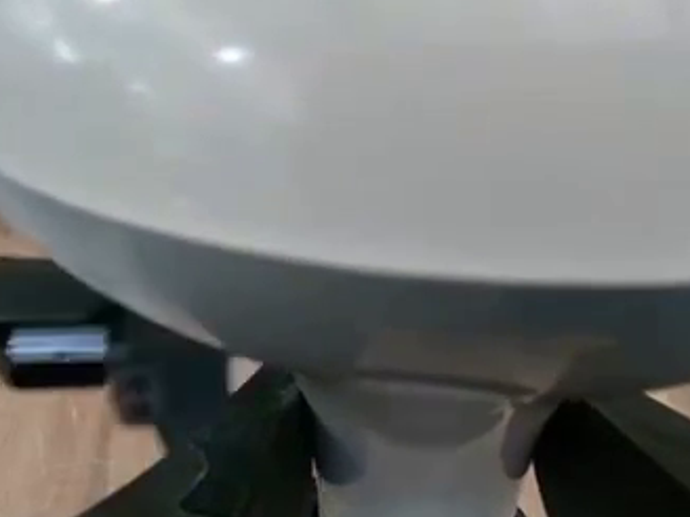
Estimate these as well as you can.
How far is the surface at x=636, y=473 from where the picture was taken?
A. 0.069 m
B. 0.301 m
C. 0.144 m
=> A
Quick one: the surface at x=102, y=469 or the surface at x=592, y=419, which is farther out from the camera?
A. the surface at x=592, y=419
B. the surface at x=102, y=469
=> B
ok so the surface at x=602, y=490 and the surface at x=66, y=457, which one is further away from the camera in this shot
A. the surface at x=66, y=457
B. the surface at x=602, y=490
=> A
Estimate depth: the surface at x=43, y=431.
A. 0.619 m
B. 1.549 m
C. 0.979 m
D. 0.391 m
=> D
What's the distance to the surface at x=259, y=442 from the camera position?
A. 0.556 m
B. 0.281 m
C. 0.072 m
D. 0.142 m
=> C
